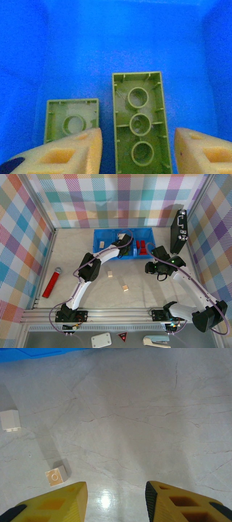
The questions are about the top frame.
does the gripper's pointing line pass within 2 centimetres of the smaller green lego seen at (71, 119)
Write 1 for yes and 0 for no.
0
how far do I still have to push forward to be even with the long green lego seen at (138, 119)
2.2 centimetres.
How far must the jaws travel forward to reach the level of the smaller green lego seen at (71, 119)?
2.4 centimetres.
aligned with the long green lego seen at (138, 119) within 2 centimetres? Write 1 for yes and 0 for no.
1
